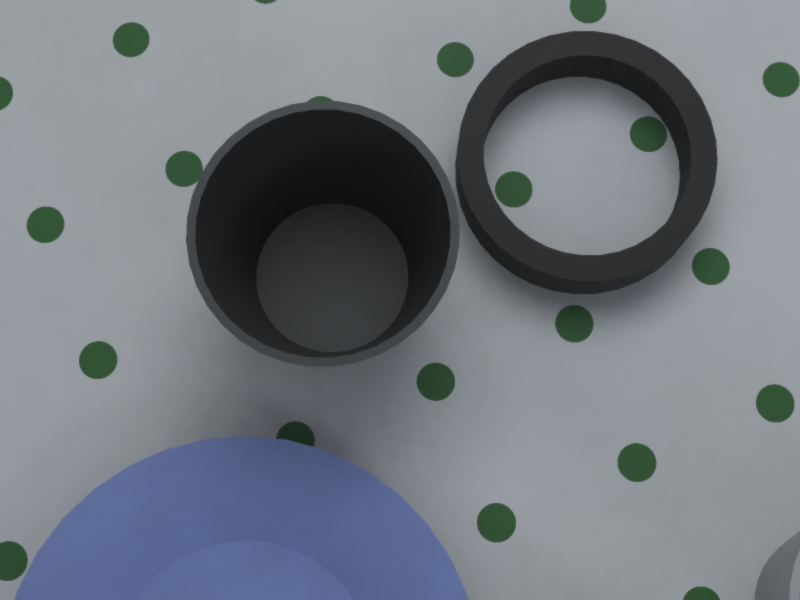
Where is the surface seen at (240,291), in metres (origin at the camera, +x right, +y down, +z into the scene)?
(-0.057, -0.003, 0.551)

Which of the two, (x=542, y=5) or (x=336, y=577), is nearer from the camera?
(x=336, y=577)

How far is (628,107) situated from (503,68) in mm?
56

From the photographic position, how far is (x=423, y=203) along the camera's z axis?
0.54 metres

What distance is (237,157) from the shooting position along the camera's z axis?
522 millimetres

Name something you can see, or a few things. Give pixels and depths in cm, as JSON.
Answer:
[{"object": "cup", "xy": [322, 233], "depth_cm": 58.2}]

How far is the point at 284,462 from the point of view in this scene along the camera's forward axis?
556 millimetres

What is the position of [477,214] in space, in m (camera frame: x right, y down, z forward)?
(0.028, -0.031, 0.563)

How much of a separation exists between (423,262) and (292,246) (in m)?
0.06

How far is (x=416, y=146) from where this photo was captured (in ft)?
1.69

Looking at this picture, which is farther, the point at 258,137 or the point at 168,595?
the point at 168,595

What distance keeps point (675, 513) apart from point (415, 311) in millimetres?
128

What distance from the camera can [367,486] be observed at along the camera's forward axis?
55.3 cm

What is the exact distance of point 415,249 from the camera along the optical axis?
563 millimetres

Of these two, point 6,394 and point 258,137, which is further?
point 6,394

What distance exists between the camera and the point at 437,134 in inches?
23.39

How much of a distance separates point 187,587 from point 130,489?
41 millimetres

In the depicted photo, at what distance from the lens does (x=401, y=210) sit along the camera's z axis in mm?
561
